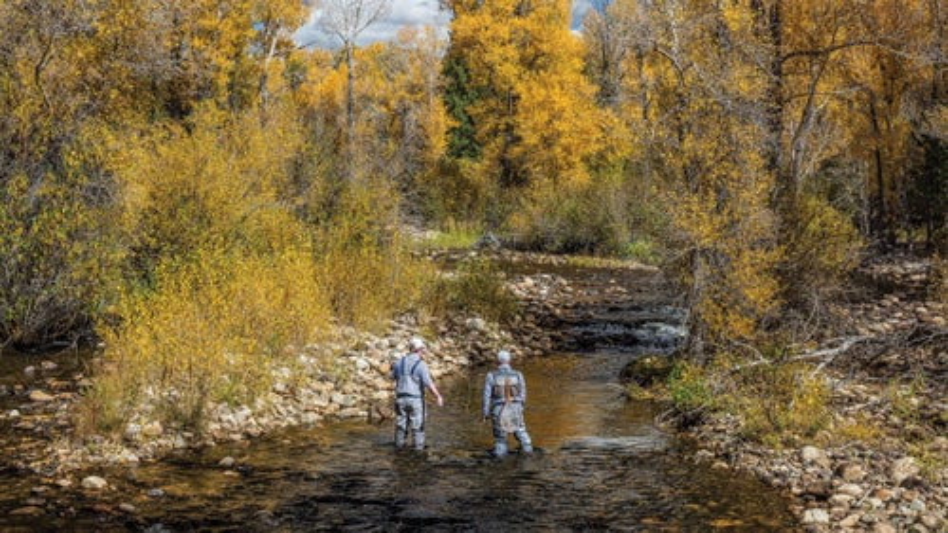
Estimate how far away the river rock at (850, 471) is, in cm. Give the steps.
Endpoints: (838, 473), (866, 473)
Physical size ≈ 35.6 cm
Size in pixels = 866 − 838 = 28 px
Focal length ≈ 840 px
Distance from the camera = focal length × physical size ÷ size in pixels = 840 × 35.6 ÷ 28 = 1068.0 cm
